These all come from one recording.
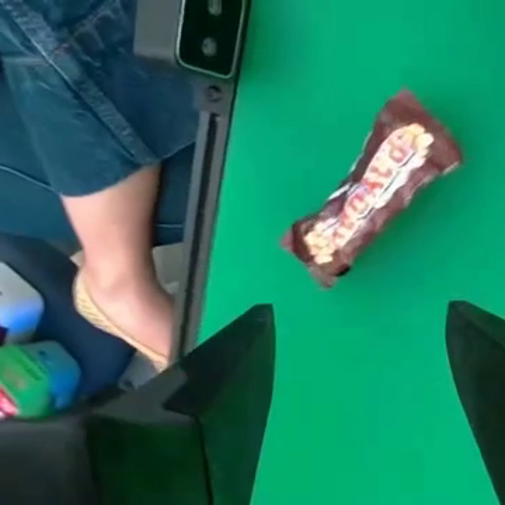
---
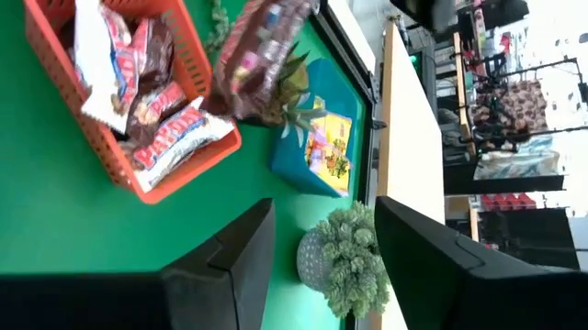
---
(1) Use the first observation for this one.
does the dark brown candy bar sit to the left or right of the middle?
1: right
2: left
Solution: 1: right
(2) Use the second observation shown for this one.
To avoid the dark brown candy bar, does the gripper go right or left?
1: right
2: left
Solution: 1: right
